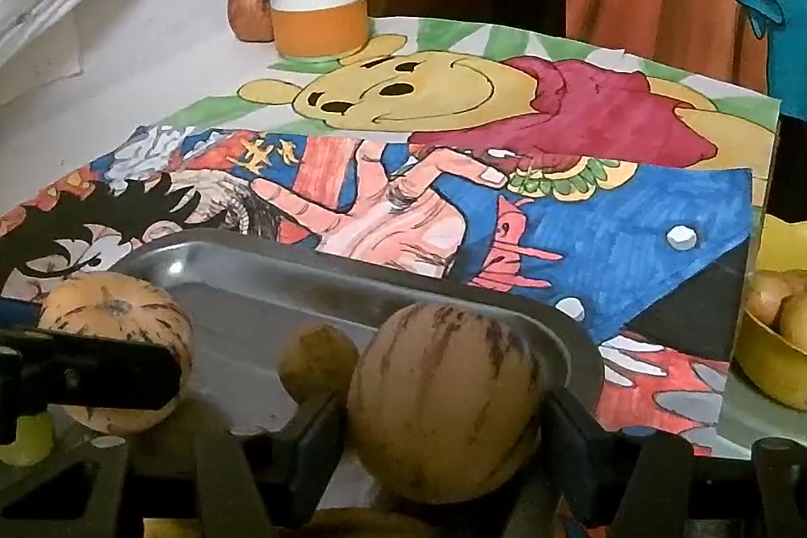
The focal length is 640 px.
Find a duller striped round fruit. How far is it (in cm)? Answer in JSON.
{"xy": [446, 386], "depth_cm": 12.3}
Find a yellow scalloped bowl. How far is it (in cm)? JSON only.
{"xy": [796, 378], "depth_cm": 45.2}
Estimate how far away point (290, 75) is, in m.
0.47
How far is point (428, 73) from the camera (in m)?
0.44
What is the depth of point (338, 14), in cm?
46.4
